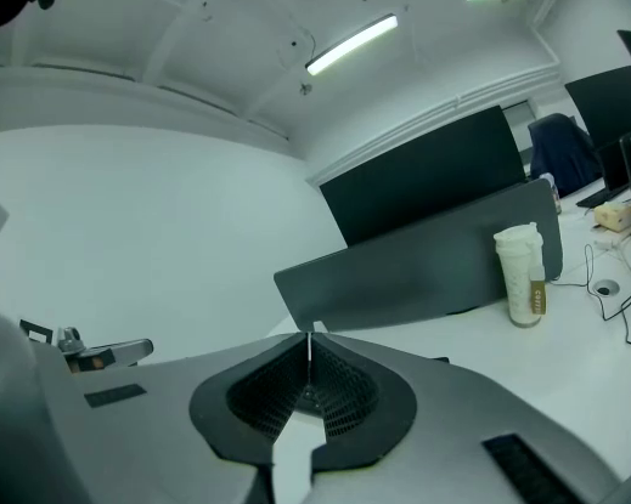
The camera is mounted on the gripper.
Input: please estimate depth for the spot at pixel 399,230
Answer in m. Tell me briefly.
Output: About 0.41 m from the camera.
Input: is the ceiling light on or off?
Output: The ceiling light is on.
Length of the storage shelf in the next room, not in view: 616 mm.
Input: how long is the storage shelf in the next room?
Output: 616 mm
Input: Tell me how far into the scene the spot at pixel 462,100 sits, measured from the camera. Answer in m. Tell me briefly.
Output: 1.83 m from the camera.
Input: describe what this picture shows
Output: A tilted wide-angle view from a gripper in an office, with dark partition panels, a white desk with a cup and cables on it, and white walls under a tube light.
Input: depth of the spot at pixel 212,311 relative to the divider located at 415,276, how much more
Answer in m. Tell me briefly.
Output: Estimated 0.79 m.
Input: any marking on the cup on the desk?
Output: Yes, it has a brown-gold label with light lettering on it.
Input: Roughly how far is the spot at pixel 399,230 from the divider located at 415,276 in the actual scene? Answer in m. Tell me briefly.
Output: About 0.12 m apart.
